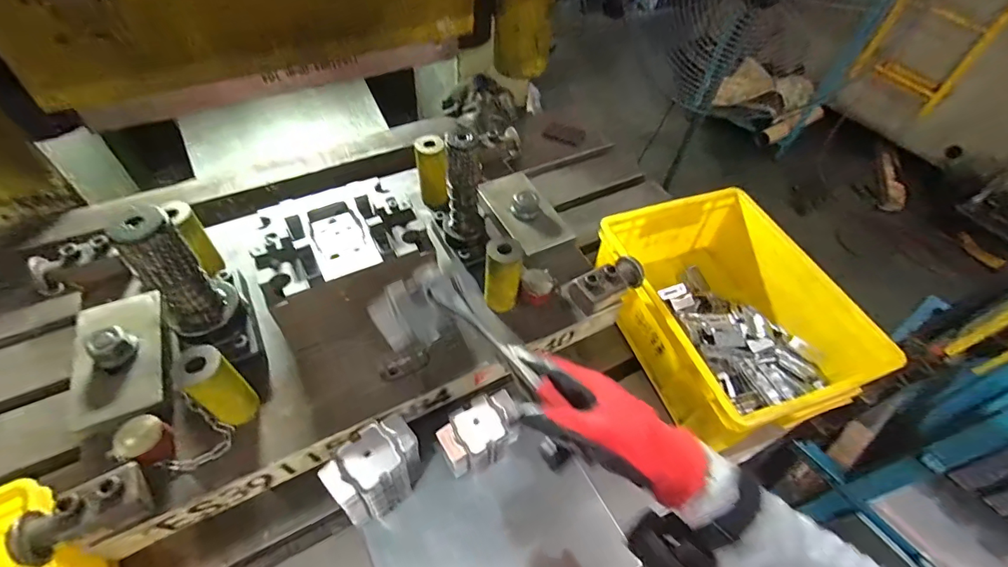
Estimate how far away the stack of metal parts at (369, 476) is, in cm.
50.0
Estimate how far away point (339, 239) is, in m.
0.487
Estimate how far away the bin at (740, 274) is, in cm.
67.0
